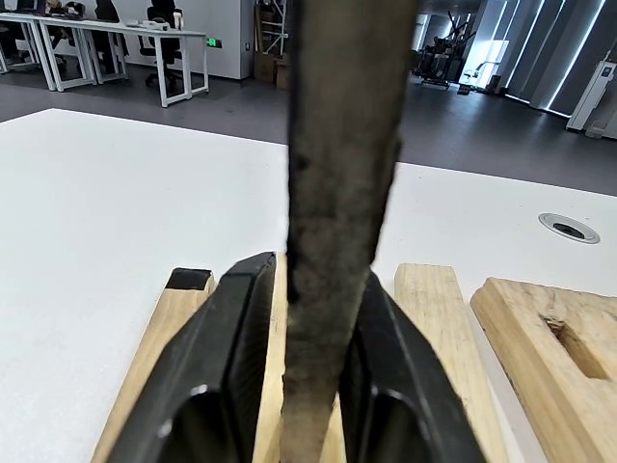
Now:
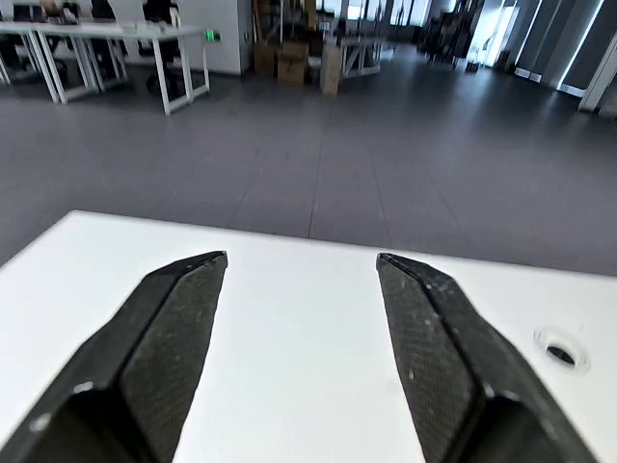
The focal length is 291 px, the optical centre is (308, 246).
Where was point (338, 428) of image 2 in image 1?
hidden
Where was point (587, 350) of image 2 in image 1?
[595, 232]
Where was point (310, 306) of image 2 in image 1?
hidden
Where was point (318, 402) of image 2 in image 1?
hidden
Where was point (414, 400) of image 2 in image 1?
on the gripper
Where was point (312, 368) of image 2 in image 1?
hidden
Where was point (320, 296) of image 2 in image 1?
hidden
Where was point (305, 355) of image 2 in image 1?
hidden
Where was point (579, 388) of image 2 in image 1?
[593, 254]
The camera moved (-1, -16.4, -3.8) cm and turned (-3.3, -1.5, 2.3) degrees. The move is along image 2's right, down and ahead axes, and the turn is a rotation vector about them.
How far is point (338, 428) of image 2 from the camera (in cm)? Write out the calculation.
In image 1: hidden, so can't triangulate
Estimated depth ≈ 25.1 cm
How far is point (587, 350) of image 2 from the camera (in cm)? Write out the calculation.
In image 1: (595, 232)
Lens distortion: small
Corrected for the turn = (595, 232) rotated by (3.3, 1.5, -2.3) degrees = (611, 202)
Shift in y = 202 − 350 = -148 px
Pixels from centre = 202 − 246 = -44 px
Depth = (focal length × move down − pixels from centre × move ahead) / shift = (291 × (-16.4) − (-44) × (-3.8)) / (-148) = (-4772.4 − 167.2) / (-148) = -4939.6 / (-148) = 33.4 cm
